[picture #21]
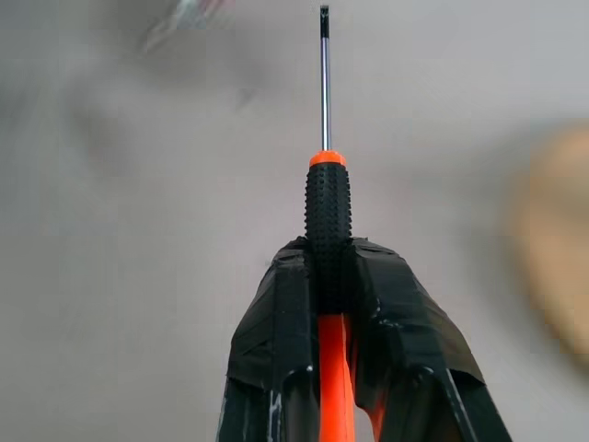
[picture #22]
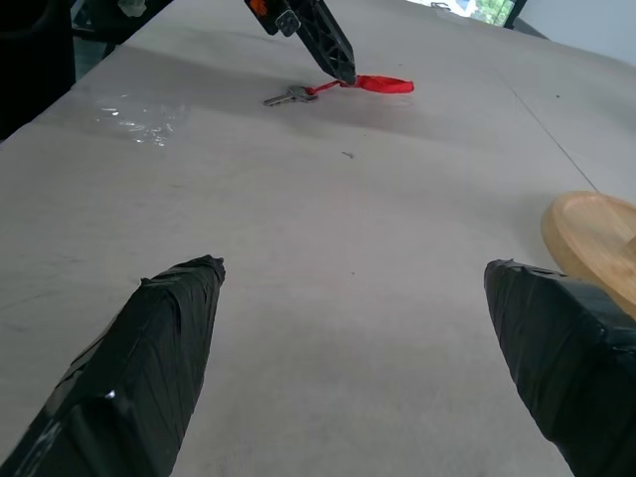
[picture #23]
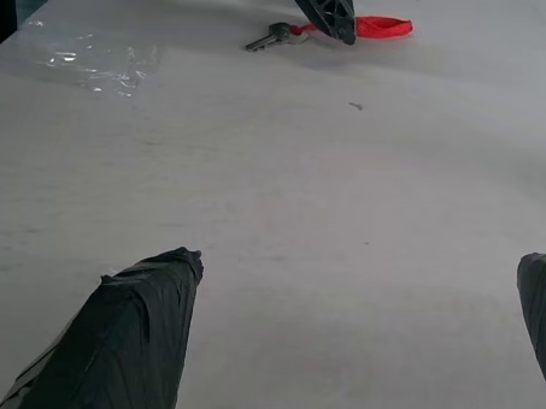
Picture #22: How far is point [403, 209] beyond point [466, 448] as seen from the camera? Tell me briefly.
10 cm, approximately.
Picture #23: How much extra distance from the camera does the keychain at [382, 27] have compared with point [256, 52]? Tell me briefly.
Around 5 cm, I think.
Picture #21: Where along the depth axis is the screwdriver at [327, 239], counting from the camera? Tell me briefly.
9 cm or so.
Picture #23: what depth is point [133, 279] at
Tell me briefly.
About 8 cm from the camera.
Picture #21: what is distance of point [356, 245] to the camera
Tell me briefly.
Close to 9 cm.
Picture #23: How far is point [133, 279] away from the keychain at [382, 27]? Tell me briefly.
Estimated: 30 cm.
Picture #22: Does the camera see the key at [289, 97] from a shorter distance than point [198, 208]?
No.
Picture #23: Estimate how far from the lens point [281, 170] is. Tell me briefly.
Somewhere near 21 cm.
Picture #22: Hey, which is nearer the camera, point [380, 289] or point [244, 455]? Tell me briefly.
Point [244, 455], I think.
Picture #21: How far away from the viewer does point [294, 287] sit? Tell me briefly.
That's 7 cm.
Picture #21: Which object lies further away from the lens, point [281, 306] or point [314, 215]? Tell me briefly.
Point [314, 215] is farther.
